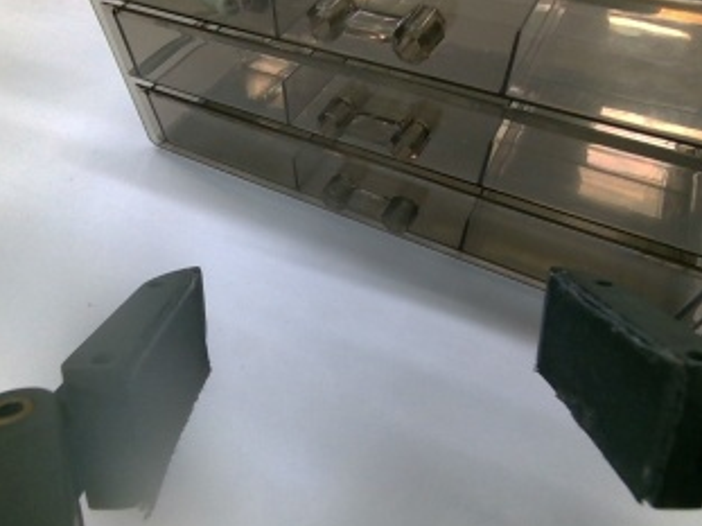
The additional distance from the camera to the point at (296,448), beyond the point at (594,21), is 4 centimeters.
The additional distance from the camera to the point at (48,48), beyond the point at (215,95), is 10 centimeters.
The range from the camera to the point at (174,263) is 19 centimeters.
